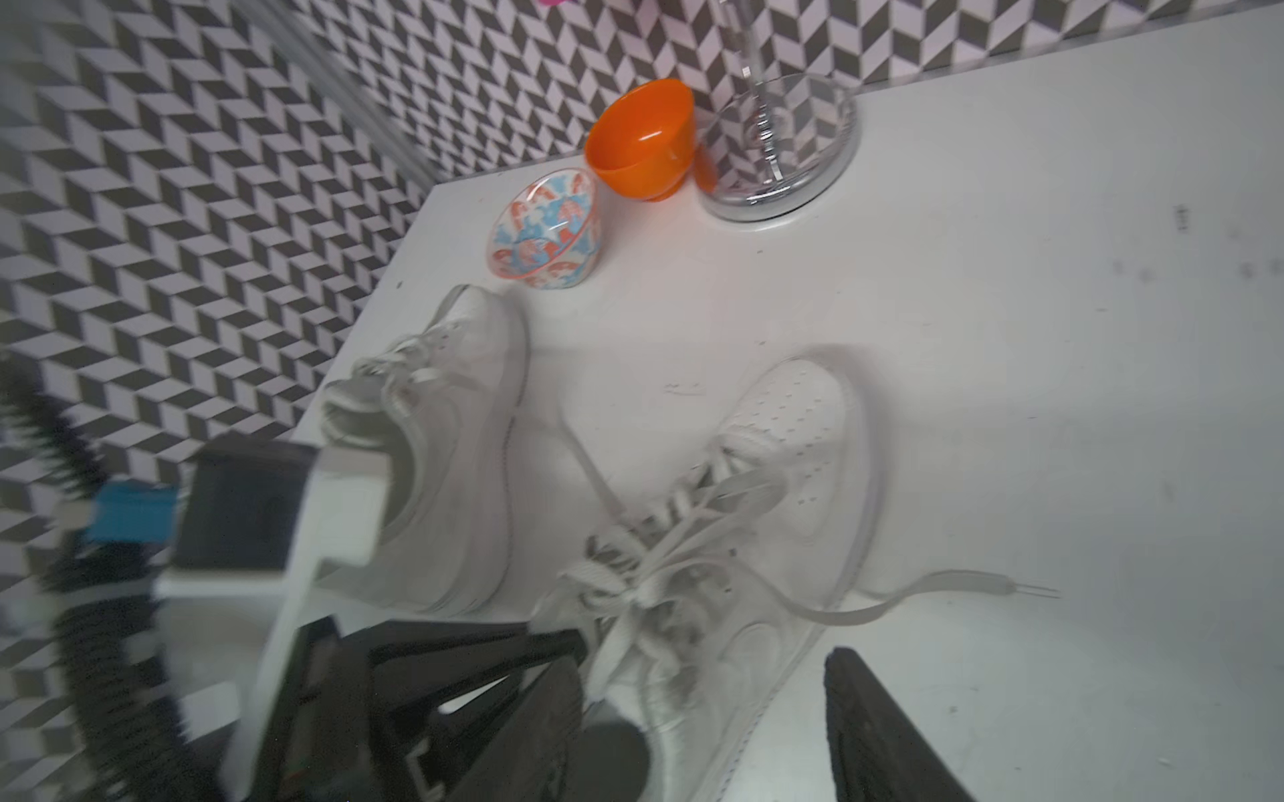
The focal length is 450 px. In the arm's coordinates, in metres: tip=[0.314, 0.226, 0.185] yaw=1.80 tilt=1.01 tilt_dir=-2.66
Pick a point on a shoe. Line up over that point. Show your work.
Shoe: at (425, 402)
Spot straight below the gripper: (780, 677)
Gap right in the image ≈ -0.212 m
Gap up in the image ≈ 0.152 m
Image right, in the arm's axes = (cos(yaw), sin(yaw)) = (cos(1.80), sin(1.80)) = (-0.227, 0.974)
Image up, in the arm's axes = (-sin(yaw), cos(yaw)) = (-0.974, -0.227)
Move = gap right × image right + gap up × image up = -0.212 × (-0.227, 0.974) + 0.152 × (-0.974, -0.227) = (-0.100, -0.241) m
New position = tip + move = (0.314, 0.226) + (-0.100, -0.241) = (0.214, -0.015) m
Distance to move = √((-0.100)² + (-0.241)²) = 0.261 m
Already lined up (within 0.02 m)? 0.261 ≥ 0.02, so no
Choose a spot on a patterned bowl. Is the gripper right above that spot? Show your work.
Patterned bowl: at (546, 235)
Spot straight below the gripper: (780, 677)
Gap right in the image ≈ -0.192 m
Gap up in the image ≈ 0.366 m
Image right, in the arm's axes = (cos(yaw), sin(yaw)) = (cos(1.80), sin(1.80)) = (-0.227, 0.974)
Image up, in the arm's axes = (-sin(yaw), cos(yaw)) = (-0.974, -0.227)
Move = gap right × image right + gap up × image up = -0.192 × (-0.227, 0.974) + 0.366 × (-0.974, -0.227) = (-0.313, -0.270) m
New position = tip + move = (0.314, 0.226) + (-0.313, -0.270) = (0.001, -0.044) m
Distance to move = √((-0.313)² + (-0.270)²) = 0.413 m
Lined up (within 0.02 m)? 0.413 ≥ 0.02, so no
